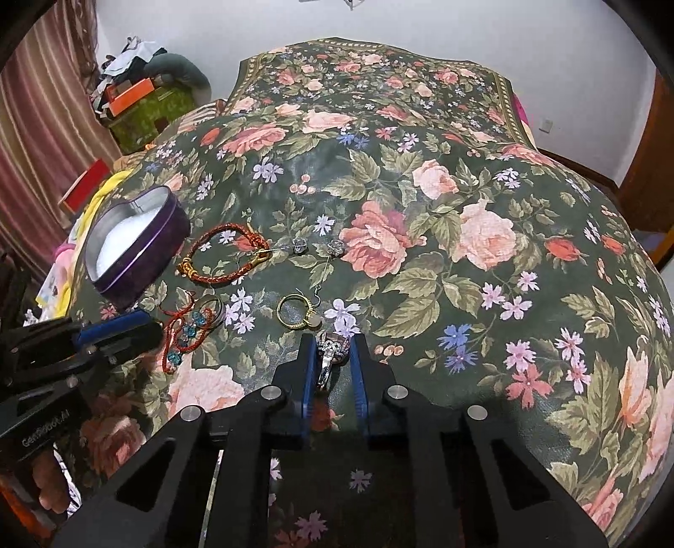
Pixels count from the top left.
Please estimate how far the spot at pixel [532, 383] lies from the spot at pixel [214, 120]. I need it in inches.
15.7 in
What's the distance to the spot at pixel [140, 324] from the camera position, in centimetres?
11.9 cm
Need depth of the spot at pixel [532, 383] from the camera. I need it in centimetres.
6.3 cm
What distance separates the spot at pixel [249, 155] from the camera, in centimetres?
19.8 cm
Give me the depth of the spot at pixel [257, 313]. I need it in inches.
5.6 in
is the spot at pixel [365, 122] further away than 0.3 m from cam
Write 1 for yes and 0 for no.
0
